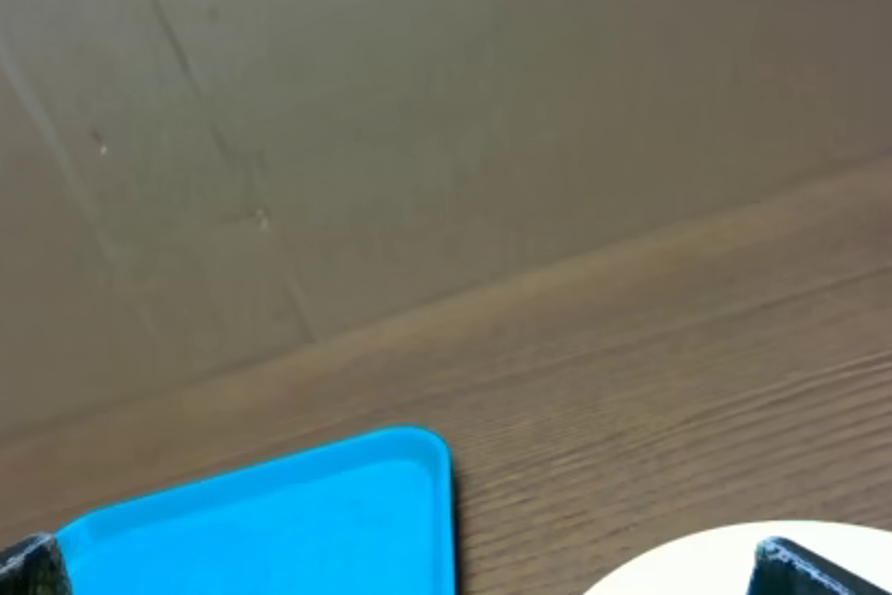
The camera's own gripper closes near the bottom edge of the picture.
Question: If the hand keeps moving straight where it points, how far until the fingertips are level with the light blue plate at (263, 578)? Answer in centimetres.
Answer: 21.9 cm.

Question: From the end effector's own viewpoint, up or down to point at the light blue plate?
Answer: Down.

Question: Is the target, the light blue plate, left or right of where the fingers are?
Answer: Left.

